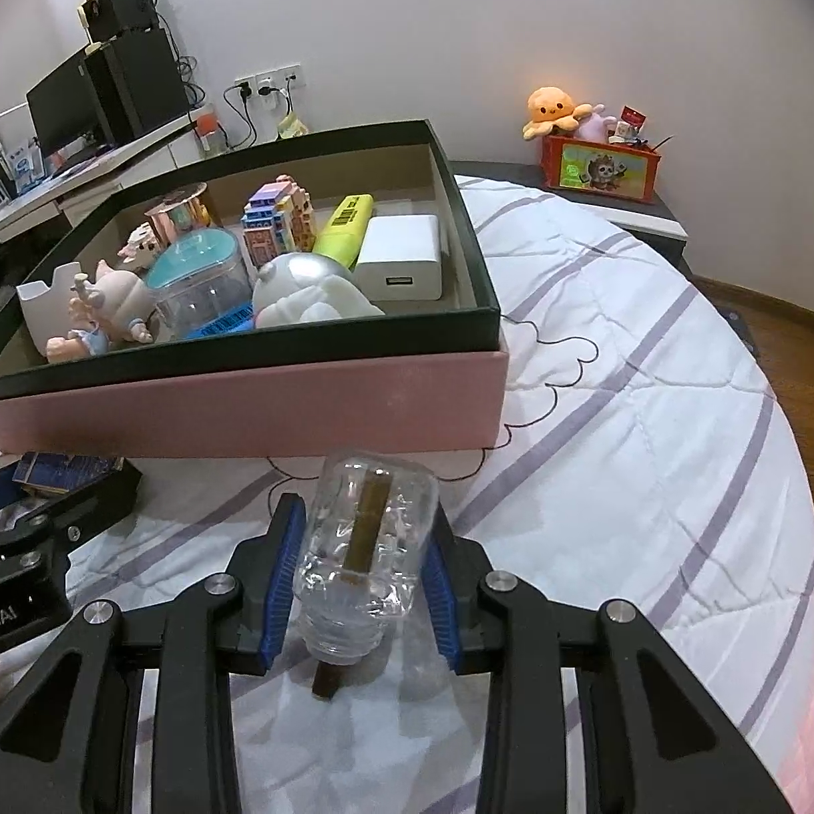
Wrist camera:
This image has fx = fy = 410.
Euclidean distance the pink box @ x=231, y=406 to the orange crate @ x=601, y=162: 115.9 centimeters
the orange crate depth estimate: 80.8 centimeters
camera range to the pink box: 12.9 centimeters
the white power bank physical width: 3.8 centimeters
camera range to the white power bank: 17.8 centimeters
